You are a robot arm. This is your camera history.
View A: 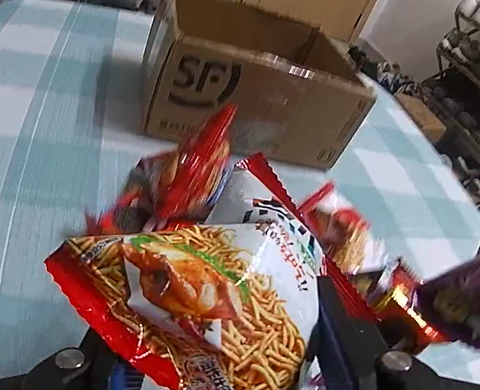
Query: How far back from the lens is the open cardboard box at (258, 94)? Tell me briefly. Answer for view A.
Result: That's 15.3 inches.
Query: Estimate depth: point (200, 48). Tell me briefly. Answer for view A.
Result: Roughly 13.5 inches from the viewpoint.
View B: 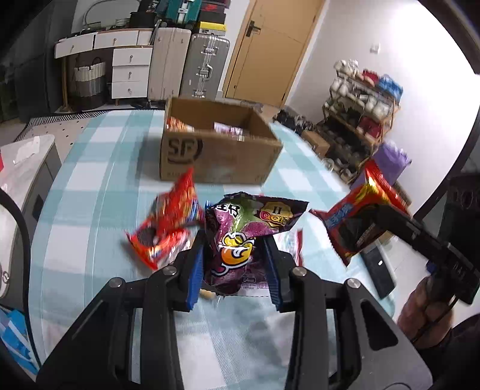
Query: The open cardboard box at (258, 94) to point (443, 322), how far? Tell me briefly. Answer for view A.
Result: Somewhere around 11.5 inches.
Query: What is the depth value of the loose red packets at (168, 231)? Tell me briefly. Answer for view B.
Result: The loose red packets at (168, 231) sits about 8.9 inches away.
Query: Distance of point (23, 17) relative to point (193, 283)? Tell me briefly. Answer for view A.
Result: They're about 23.7 inches apart.
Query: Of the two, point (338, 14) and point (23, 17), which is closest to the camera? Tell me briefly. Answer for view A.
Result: Point (23, 17), by the look of it.
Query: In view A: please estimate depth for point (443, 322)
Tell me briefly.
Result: The camera is 6.0 inches from point (443, 322).
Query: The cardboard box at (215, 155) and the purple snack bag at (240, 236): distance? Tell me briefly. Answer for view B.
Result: They're about 9.5 inches apart.
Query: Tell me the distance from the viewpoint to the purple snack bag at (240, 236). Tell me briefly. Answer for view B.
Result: The camera is 4.2 inches from the purple snack bag at (240, 236).
